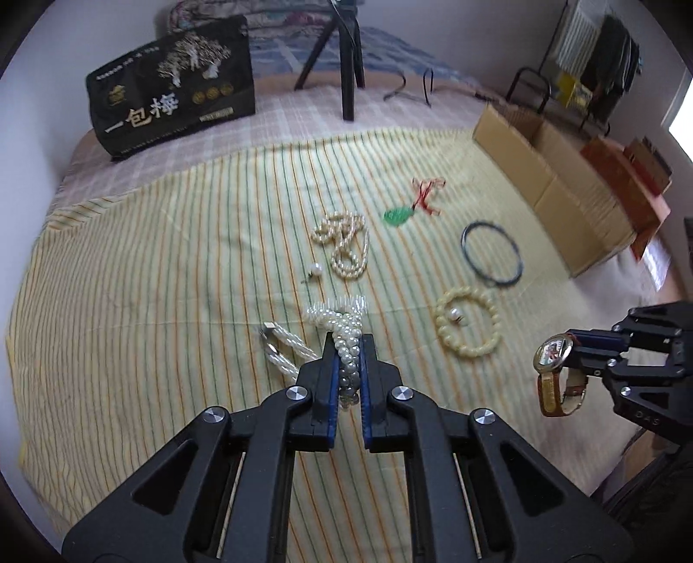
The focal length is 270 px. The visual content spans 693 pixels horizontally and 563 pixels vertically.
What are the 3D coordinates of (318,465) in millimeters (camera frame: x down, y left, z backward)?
(117, 17, -131)

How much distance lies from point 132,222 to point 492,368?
1.117 ft

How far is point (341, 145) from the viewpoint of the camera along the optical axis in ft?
0.906

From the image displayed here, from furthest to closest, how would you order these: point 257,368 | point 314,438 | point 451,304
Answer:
1. point 451,304
2. point 257,368
3. point 314,438

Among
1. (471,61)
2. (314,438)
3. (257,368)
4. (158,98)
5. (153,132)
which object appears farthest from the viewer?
(471,61)

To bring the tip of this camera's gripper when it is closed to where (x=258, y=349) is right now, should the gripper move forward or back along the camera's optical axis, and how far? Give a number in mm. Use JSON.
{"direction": "forward", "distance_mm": 31}

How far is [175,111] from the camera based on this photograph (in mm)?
244

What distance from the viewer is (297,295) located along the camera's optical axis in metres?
0.184

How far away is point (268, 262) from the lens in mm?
193

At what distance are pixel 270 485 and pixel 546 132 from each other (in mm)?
540

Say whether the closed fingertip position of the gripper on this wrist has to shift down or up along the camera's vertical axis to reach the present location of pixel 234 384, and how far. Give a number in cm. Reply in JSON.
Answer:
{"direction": "down", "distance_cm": 3.5}

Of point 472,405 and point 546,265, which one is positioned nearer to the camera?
point 472,405

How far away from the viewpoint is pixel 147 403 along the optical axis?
128mm

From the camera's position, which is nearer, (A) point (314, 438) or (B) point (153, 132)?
(A) point (314, 438)

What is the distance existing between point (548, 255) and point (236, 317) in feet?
1.013

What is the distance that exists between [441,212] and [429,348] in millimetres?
131

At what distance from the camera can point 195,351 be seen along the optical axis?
153mm

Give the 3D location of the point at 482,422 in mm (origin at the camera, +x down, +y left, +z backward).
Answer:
(43, -39, -61)

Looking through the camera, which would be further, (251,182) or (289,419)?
(251,182)

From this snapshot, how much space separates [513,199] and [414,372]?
0.242 meters

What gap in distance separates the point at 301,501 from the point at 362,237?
19.9 centimetres

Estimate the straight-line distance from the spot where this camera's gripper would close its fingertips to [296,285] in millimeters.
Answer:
72

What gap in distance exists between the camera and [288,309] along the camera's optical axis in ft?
0.584

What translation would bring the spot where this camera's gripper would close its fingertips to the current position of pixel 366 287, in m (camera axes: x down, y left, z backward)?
(-0.024, -0.014, -0.062)

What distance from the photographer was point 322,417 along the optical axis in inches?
2.80

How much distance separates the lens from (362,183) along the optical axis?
0.246 m

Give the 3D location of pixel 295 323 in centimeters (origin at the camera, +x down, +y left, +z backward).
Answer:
(3.3, 3.4, -17.4)
